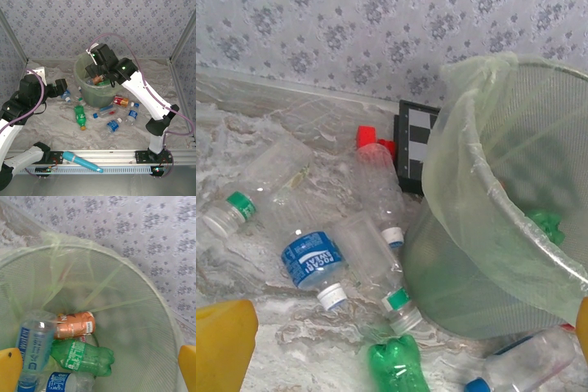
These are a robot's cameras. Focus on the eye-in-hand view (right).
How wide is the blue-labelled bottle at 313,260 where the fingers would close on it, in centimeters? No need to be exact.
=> 6
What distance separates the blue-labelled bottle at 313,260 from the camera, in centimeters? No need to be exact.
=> 38
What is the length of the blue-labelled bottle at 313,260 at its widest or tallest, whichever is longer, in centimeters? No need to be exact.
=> 16
